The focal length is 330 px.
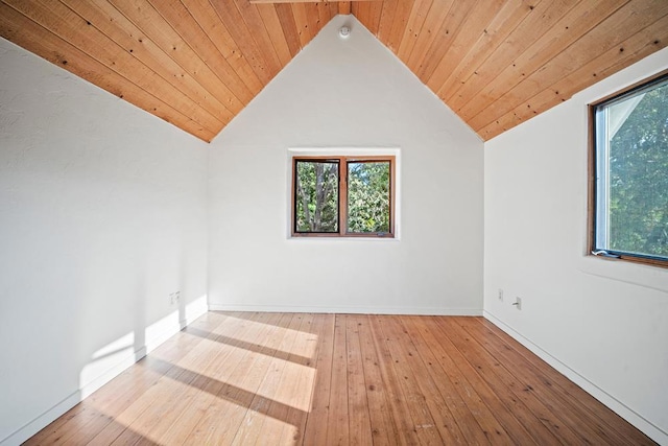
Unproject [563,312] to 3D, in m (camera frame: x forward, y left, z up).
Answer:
(2.34, -1.62, -0.63)

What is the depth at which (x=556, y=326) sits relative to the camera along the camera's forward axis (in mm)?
2400

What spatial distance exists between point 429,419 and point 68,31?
2.75m

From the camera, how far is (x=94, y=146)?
2057mm

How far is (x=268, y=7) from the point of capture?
262 centimetres

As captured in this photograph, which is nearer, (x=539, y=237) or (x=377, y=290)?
(x=539, y=237)

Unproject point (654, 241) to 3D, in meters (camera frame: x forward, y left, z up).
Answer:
(1.74, -1.68, -0.10)

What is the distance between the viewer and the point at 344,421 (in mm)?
1783

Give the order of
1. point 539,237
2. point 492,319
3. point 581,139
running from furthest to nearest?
point 492,319, point 539,237, point 581,139

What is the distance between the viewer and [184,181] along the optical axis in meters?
3.18

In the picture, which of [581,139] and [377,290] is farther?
[377,290]

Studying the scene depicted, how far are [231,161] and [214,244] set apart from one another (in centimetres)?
95

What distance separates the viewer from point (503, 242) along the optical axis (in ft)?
10.5

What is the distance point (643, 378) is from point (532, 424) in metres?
0.60

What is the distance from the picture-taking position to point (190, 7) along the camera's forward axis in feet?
6.71

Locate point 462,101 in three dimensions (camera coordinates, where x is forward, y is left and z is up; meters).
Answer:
(3.26, -1.27, 1.19)

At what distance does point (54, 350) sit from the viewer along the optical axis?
1.77 meters

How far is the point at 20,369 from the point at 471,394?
2421mm

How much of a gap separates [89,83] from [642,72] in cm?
309

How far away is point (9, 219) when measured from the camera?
61.0 inches

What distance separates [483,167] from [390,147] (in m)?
1.03

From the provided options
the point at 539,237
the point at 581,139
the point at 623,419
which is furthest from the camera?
the point at 539,237

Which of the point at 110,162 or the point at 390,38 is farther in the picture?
the point at 390,38
